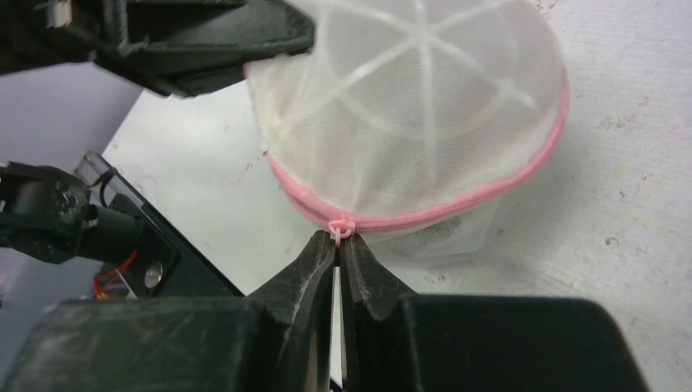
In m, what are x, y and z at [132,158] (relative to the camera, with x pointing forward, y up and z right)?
(0.553, 0.059, -0.332)

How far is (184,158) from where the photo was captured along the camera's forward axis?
47.9cm

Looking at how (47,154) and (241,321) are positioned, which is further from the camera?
(47,154)

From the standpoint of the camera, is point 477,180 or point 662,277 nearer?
point 477,180

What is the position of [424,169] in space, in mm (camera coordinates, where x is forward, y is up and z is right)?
(150, 11, 34)

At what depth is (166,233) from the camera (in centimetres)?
43.3

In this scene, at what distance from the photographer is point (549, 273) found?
222mm

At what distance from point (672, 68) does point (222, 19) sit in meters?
0.279

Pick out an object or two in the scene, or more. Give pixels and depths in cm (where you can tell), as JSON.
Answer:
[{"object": "mesh", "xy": [409, 107]}, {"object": "zipper", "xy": [457, 200], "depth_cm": 15.1}]

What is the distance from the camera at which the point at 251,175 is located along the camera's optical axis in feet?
1.300

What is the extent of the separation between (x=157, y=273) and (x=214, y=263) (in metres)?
0.085

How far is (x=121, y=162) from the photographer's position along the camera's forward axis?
22.36 inches

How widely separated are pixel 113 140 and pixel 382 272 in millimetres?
671

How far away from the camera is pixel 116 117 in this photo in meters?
0.654

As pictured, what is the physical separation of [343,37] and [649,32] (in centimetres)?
23.5

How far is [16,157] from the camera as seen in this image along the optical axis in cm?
57.9

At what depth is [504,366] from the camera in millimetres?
30

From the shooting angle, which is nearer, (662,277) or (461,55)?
(461,55)
